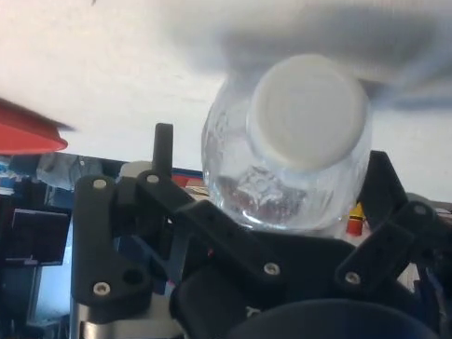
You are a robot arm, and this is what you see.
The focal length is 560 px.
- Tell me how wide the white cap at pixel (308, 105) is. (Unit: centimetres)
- 3.1cm
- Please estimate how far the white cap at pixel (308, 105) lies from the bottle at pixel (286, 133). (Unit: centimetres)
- 1.0cm
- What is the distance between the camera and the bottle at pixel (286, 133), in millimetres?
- 155mm
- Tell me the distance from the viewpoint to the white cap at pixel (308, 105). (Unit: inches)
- 6.1in
